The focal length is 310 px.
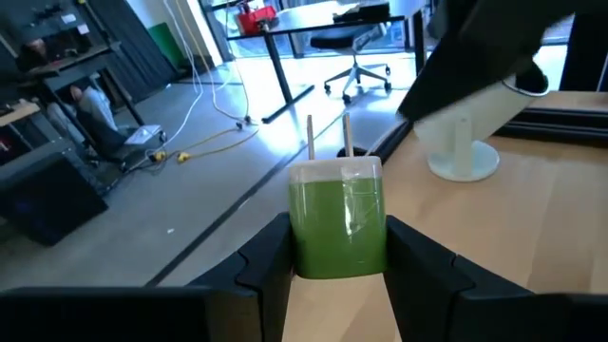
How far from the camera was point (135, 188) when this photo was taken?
259.0 cm

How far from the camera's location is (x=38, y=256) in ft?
7.107

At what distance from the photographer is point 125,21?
4048 mm

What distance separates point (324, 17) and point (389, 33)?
1.257 metres

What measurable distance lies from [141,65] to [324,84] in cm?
278.5

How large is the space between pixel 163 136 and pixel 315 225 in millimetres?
3551

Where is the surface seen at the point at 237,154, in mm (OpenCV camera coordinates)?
(-588, -167, 2596)

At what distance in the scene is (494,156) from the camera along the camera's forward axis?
0.481 m

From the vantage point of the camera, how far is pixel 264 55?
4.193 m

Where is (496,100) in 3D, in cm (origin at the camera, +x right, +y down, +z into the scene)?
(23.1, -9.0, 37.1)

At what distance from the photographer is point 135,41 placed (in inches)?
164.46

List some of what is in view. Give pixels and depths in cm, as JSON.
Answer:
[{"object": "green charger", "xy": [339, 220], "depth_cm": 8.7}]

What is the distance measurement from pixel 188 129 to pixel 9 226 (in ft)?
5.751

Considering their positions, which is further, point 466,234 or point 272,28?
point 272,28

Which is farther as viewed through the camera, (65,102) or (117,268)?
(65,102)

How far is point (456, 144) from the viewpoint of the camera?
431mm

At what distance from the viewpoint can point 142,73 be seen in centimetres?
431.2

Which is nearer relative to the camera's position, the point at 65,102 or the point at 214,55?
the point at 65,102
